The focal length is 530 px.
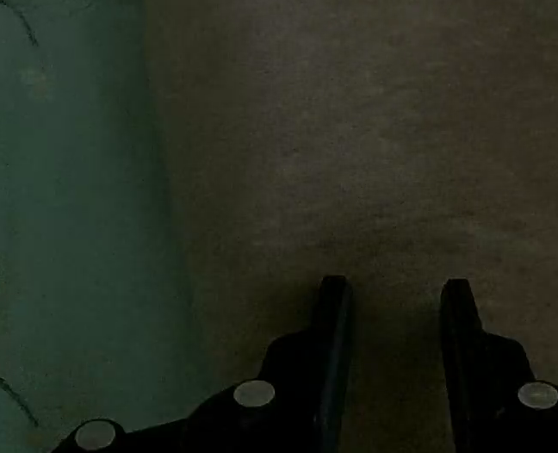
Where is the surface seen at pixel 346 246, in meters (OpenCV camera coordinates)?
(0.018, 0.006, 0.147)

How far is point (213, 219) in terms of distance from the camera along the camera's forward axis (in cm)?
15.6

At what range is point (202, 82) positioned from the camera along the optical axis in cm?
17.0

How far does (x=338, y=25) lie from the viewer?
6.91 inches

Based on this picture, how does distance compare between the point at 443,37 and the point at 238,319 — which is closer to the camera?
the point at 238,319

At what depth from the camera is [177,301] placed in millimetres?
161

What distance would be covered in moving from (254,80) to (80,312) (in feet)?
0.297

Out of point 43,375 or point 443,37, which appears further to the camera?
point 443,37

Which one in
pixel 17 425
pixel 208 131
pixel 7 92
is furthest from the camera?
pixel 7 92

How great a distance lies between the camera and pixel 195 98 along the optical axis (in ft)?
0.556

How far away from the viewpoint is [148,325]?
15.6 cm

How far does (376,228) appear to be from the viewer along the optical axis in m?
0.149

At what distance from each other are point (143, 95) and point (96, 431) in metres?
0.145

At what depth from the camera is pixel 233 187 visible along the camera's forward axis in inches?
6.15

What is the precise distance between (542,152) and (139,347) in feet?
0.467

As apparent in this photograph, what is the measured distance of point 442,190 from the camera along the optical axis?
154 mm

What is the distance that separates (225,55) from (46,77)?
8.3cm

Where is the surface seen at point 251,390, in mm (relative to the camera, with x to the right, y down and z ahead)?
(-6, 28, 89)

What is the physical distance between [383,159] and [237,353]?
0.233 feet

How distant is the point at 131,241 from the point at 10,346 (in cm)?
5.3

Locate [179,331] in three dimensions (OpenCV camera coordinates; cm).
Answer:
(-3.0, 3.1, 15.6)

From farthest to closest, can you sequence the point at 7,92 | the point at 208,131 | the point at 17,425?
the point at 7,92 > the point at 208,131 > the point at 17,425
